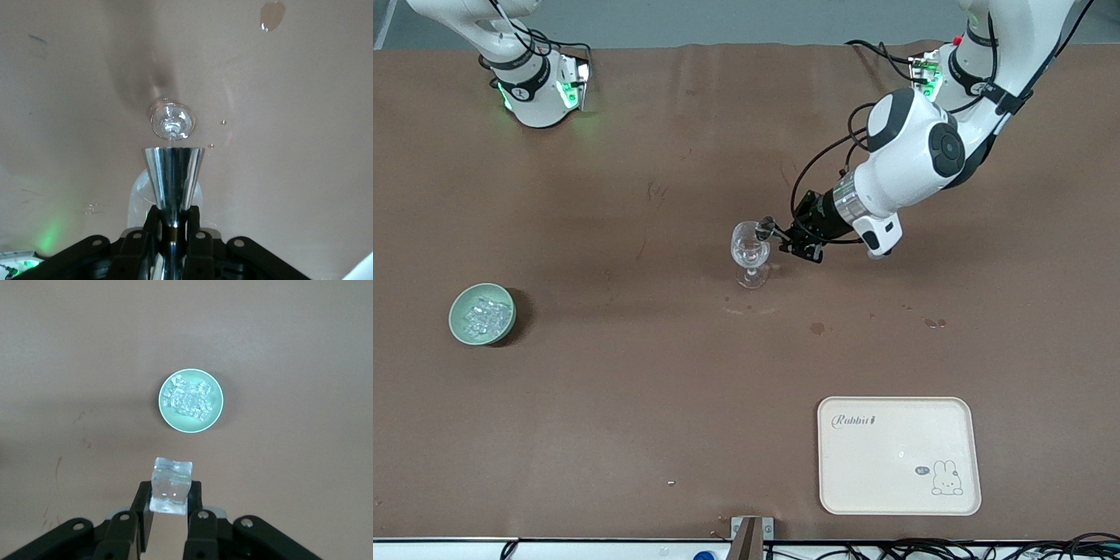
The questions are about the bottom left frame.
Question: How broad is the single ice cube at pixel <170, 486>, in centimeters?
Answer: 2.2 cm

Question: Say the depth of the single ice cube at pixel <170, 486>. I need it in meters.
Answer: 0.142 m

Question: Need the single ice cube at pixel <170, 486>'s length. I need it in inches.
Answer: 1.3 in

